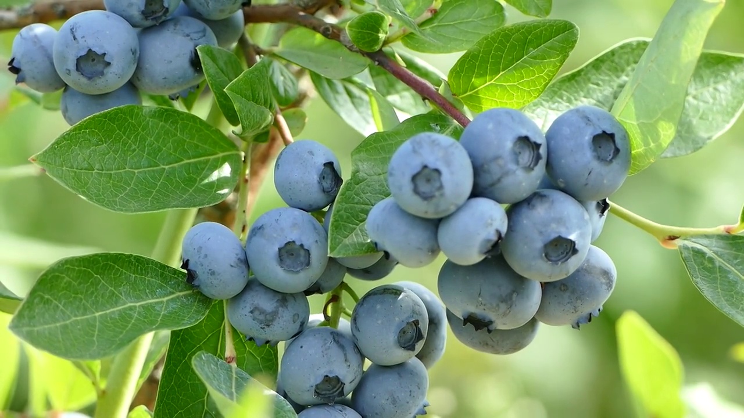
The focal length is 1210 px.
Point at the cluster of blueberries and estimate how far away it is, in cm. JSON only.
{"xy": [304, 274], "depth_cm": 19.6}
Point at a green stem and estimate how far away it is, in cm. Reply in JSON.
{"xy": [242, 195], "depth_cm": 21.8}
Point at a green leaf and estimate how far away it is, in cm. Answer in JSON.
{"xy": [144, 161], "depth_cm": 20.6}
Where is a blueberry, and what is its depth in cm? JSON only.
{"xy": [489, 294], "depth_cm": 18.8}
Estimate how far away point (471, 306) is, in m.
0.19
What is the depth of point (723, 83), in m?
0.22
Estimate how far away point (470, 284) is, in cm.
18.9
